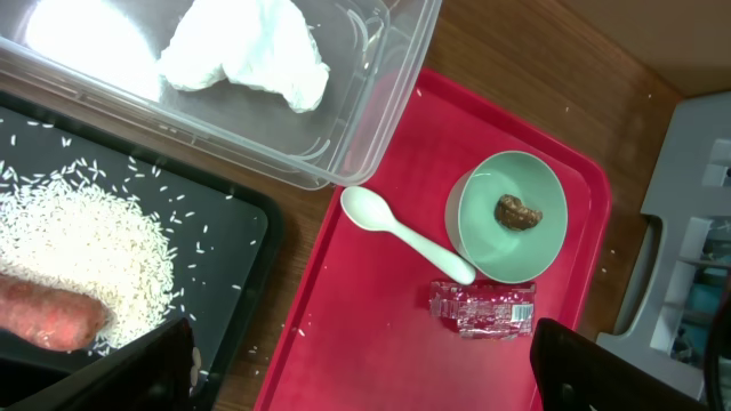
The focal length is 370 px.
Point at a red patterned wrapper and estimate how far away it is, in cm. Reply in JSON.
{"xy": [488, 307], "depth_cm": 36.0}
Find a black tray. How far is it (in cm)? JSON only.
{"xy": [242, 218], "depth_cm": 30.8}
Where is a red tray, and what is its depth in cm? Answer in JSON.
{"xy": [377, 359], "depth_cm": 34.3}
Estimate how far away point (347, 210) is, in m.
0.323
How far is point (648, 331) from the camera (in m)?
0.385
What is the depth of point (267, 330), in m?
0.316
